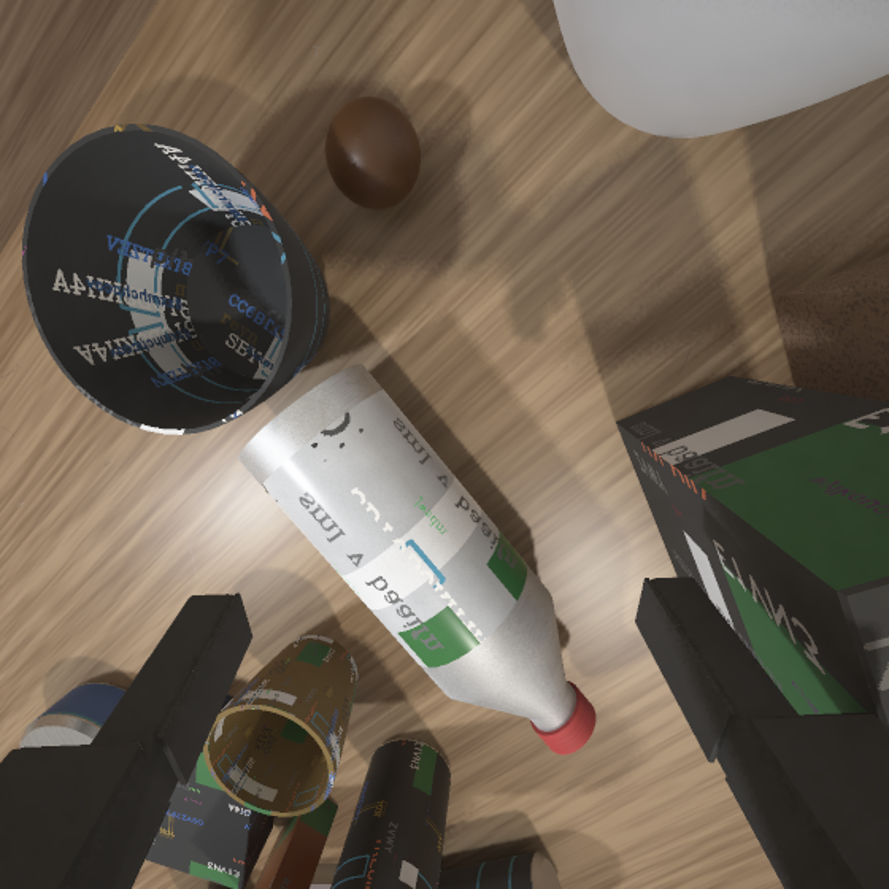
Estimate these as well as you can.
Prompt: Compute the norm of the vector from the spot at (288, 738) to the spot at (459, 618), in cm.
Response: 16

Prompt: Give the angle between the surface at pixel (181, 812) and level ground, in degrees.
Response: 0

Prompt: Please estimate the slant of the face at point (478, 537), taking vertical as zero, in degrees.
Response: 24

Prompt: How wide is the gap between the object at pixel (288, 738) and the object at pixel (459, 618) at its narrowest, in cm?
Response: 6

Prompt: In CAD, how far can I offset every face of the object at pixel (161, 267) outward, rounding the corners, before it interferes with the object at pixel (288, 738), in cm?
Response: 13

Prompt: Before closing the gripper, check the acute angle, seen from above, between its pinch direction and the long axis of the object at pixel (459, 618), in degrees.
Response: 52

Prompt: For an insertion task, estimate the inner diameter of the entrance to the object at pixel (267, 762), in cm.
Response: 6

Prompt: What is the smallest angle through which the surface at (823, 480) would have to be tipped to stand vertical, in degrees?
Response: 0

